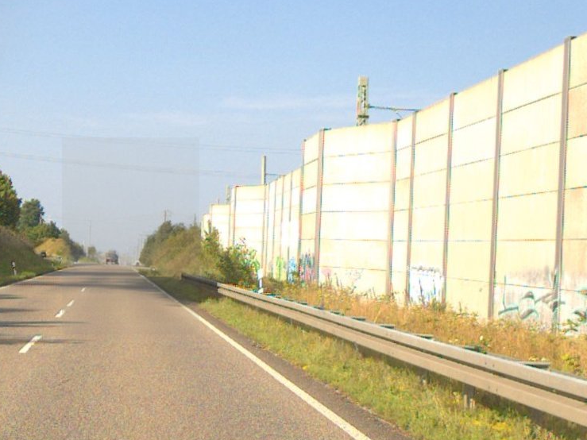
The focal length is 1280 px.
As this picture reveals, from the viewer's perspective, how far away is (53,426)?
38.4 ft

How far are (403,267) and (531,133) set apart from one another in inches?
544

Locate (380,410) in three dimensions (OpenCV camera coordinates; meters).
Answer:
(0.86, 1.81, 12.88)

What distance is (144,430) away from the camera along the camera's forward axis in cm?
1146

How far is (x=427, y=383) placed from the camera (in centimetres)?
1488

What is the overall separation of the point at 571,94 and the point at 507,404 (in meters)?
15.9

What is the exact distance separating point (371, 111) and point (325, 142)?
336 centimetres

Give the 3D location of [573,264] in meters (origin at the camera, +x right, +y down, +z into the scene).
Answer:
(5.70, 0.88, 27.03)

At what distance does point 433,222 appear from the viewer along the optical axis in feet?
130

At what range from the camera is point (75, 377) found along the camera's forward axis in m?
16.7

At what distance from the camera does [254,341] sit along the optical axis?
78.8 ft

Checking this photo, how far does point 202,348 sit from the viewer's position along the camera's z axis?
22.6 metres

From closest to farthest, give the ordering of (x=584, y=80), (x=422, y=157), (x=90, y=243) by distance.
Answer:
(x=584, y=80) < (x=90, y=243) < (x=422, y=157)

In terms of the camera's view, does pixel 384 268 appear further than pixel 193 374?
Yes

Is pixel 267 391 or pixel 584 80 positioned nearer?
pixel 267 391

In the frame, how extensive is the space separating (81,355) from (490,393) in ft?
34.2

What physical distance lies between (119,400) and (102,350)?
25.7 ft

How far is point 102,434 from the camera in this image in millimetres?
11215

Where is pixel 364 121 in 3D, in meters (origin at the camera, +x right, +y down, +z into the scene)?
(2.79, -3.80, 52.26)

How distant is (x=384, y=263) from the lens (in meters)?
46.1

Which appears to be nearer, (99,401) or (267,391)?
(99,401)

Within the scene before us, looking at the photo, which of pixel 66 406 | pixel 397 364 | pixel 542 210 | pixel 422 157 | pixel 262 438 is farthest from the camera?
pixel 422 157

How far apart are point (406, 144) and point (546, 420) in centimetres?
3317
